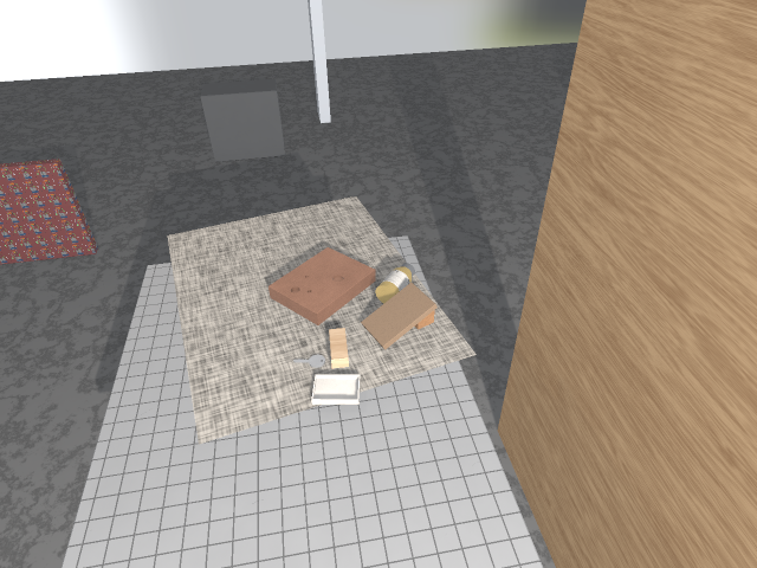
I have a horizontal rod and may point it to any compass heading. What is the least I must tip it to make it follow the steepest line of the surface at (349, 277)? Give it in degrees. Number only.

1

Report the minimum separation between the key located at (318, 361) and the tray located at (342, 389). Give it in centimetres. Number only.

2.3

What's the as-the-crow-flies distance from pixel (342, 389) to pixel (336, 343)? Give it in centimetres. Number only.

8.4

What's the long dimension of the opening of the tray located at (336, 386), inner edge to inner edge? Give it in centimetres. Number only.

6.6

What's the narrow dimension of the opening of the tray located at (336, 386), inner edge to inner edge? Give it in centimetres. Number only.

4.6

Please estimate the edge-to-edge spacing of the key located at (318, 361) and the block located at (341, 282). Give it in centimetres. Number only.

7.2

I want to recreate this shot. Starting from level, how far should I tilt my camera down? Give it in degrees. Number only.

39

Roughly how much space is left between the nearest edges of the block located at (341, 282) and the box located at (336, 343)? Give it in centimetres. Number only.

3.8

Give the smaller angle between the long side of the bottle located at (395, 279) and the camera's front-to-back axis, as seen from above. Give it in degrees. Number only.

30

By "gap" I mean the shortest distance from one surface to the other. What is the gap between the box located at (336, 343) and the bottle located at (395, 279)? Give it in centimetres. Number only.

10.5

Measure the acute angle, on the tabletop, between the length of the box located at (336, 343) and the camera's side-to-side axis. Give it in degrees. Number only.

83

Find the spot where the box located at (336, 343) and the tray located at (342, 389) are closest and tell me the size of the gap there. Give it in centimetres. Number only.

2.1

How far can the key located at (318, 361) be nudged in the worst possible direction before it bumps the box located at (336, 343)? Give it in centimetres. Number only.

1.0

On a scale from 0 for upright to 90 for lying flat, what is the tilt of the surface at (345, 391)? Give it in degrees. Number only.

90

